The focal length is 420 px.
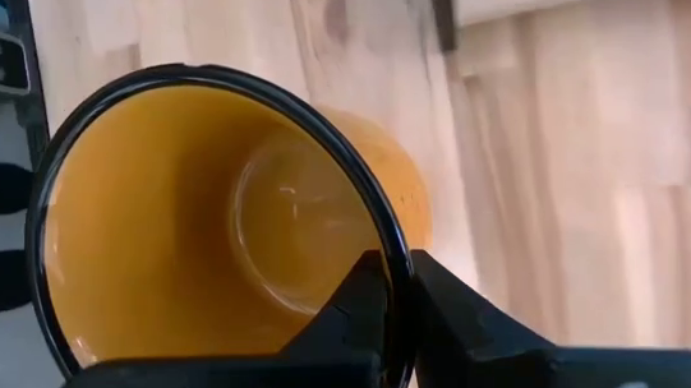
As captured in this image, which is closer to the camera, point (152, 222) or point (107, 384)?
point (107, 384)

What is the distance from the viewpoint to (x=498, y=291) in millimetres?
258

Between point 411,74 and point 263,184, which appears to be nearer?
point 263,184

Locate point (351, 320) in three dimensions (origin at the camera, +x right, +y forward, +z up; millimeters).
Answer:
(1, 68, -21)

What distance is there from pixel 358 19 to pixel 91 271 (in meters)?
0.226

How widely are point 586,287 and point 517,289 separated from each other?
40mm

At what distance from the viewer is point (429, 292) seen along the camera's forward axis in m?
0.078

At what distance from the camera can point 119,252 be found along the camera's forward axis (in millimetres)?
125

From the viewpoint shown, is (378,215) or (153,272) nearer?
(378,215)

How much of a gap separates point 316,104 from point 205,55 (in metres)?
0.095

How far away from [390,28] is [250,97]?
0.679 ft

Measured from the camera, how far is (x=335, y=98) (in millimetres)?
283

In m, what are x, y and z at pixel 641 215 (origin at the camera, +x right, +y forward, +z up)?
(0.175, 0.237, -0.012)

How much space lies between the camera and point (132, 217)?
0.127 m

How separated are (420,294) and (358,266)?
19 millimetres

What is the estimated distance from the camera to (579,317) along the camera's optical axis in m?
0.247

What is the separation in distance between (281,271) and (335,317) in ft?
0.265

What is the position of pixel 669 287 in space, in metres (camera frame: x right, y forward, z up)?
(0.191, 0.234, -0.055)

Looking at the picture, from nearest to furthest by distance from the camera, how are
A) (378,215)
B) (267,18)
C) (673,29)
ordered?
(378,215), (673,29), (267,18)

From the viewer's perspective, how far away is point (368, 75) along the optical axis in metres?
0.277

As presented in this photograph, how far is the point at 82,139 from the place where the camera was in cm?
10.7

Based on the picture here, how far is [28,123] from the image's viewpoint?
334 mm

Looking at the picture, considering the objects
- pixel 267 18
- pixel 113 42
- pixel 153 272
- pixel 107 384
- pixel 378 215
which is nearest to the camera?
pixel 107 384
